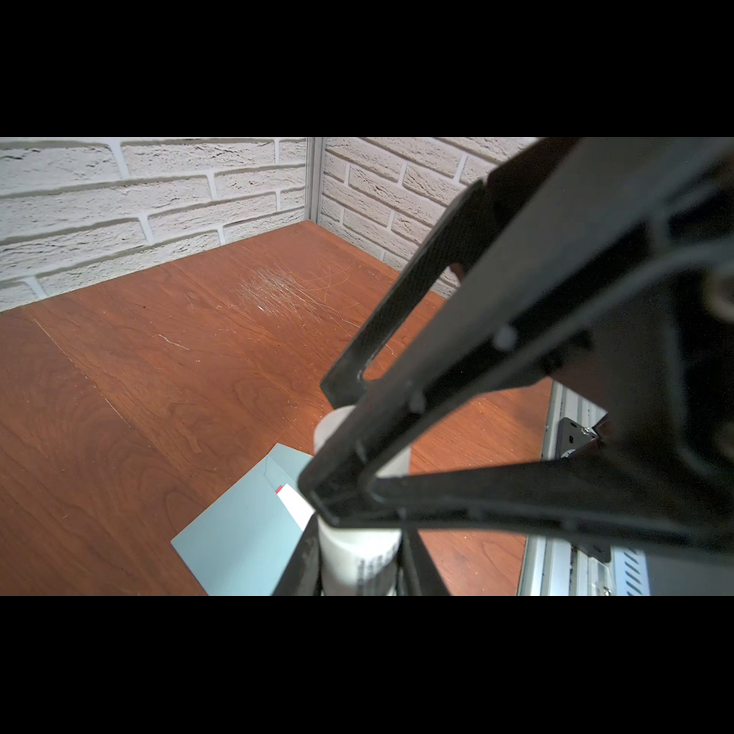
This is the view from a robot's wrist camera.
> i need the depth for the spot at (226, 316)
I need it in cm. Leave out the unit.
43.2
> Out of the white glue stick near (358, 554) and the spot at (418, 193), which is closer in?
white glue stick near (358, 554)
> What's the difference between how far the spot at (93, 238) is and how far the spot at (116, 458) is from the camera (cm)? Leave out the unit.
13.6
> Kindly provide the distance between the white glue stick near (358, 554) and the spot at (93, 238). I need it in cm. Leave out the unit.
59.9
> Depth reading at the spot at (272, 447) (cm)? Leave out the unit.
31.5
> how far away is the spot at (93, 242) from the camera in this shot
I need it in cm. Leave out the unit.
41.2
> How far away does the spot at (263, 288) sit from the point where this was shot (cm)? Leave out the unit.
49.5
